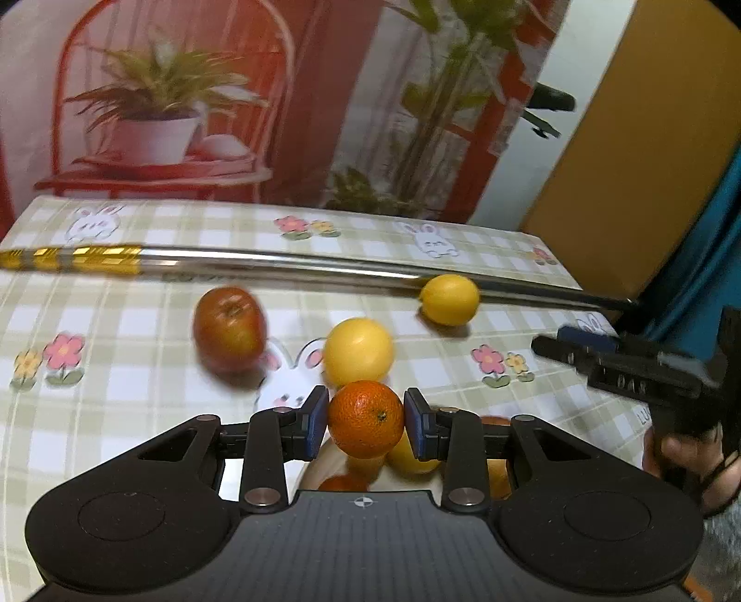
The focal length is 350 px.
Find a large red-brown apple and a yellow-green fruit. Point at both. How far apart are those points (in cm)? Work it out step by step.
Large red-brown apple: at (230, 329), depth ≈ 22.5 cm
Yellow-green fruit: at (448, 297), depth ≈ 33.8 cm
Offset across the image ≈ 17.8 cm
Depth offset = 33.8 - 22.5 = 11.3 cm
Total distance = √(offset across the image² + depth offset²) = √(17.8² + 11.3²) = 21.1 cm
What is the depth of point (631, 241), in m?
0.536
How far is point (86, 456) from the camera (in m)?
0.166
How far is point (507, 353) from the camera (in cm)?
37.1
